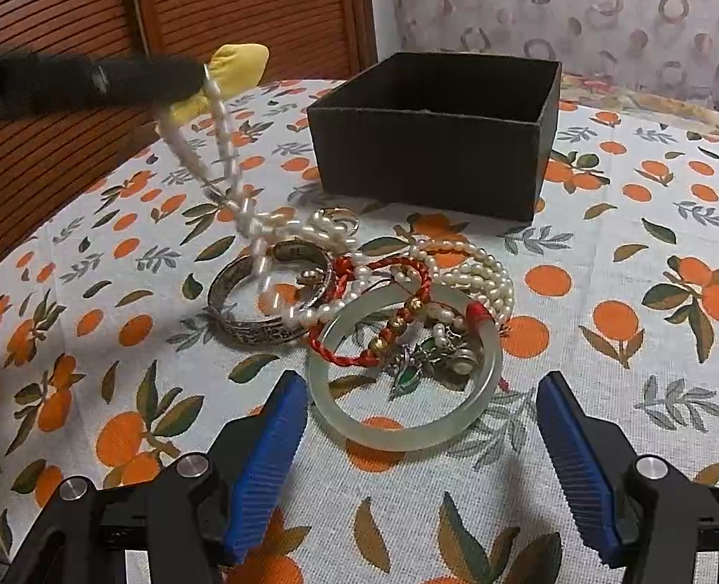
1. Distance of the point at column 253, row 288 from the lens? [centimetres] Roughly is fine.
Maybe 21 cm.
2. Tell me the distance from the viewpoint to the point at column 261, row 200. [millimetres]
I'd estimate 276 mm.
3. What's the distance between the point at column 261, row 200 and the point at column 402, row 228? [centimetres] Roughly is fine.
Somewhere around 10 cm.
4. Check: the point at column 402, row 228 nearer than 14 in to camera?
Yes.
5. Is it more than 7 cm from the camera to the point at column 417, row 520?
Yes.
